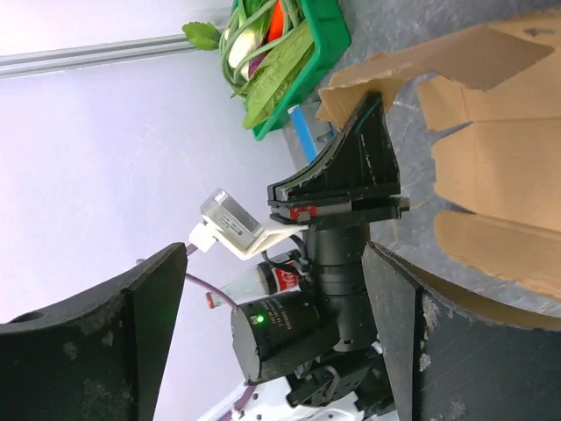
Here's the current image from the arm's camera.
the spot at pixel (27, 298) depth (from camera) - 66 centimetres
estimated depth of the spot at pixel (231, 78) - 71 centimetres
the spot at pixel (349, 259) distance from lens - 26 centimetres
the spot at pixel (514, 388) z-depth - 6 centimetres
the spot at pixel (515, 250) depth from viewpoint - 34 centimetres
